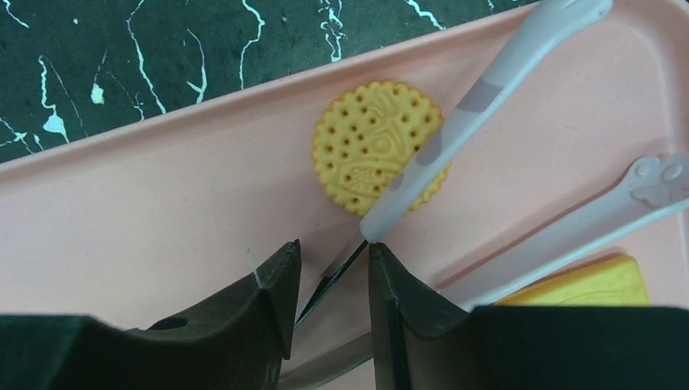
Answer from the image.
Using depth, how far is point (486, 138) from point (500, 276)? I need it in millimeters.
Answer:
53mm
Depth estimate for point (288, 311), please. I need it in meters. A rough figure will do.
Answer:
0.12m
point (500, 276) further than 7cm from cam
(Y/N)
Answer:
Y
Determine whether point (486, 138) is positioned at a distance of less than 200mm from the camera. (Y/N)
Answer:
Y
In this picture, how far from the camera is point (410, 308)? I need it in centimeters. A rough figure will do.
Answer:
8cm
